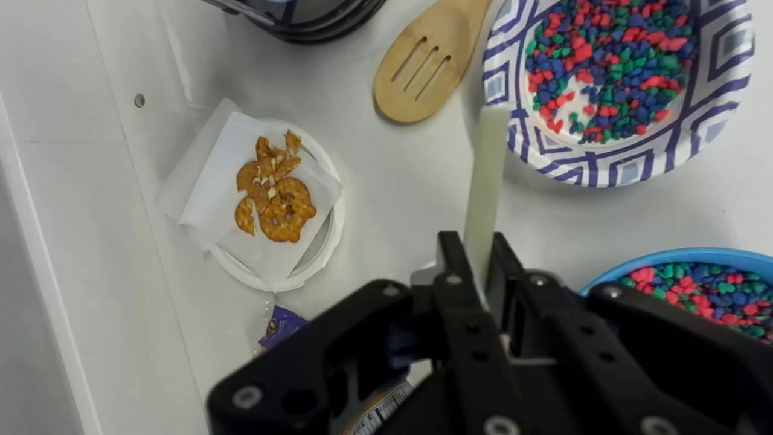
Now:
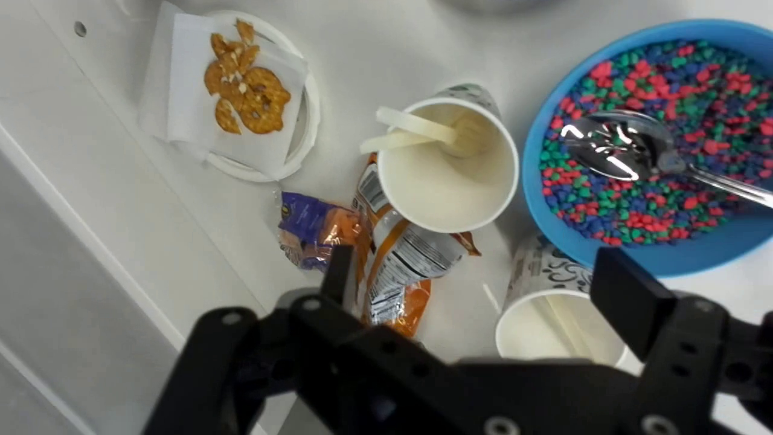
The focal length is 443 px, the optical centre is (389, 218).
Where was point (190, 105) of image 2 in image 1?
[214, 195]
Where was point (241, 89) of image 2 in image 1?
[270, 194]
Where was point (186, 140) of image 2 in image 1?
[197, 226]
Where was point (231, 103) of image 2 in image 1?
[255, 204]
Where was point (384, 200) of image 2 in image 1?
hidden
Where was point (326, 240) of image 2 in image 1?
hidden
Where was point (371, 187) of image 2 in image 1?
hidden
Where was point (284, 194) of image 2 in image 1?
[276, 308]
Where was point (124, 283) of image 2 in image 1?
[68, 361]
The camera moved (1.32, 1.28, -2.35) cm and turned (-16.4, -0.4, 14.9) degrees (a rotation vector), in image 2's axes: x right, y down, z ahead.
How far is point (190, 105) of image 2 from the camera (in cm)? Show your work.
Same point in image 1: (214, 195)
Lens distortion: small
Corrected for the turn = (214, 195) rotated by (16.4, 0.4, -14.9) degrees = (193, 113)
Disparity in y = 113 − 105 = 8 px, too small to triangulate
Depth ≈ 41.2 cm
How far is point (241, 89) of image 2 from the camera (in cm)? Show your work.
Same point in image 1: (270, 194)
Lens distortion: small
Corrected for the turn = (270, 194) rotated by (16.4, 0.4, -14.9) degrees = (248, 96)
Disparity in x = 248 − 241 = 7 px, too small to triangulate
Depth ≈ 39.2 cm
